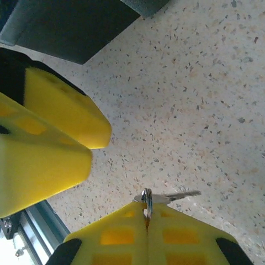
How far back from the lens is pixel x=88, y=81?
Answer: Approx. 23.7 centimeters
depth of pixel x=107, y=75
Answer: Approx. 21.6 centimeters
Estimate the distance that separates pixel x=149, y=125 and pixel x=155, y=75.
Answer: Approx. 4.1 centimeters
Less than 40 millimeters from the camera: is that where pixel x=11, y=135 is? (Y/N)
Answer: N
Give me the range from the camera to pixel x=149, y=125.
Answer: Approx. 17.8 centimeters
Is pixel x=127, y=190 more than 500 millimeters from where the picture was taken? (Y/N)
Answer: N
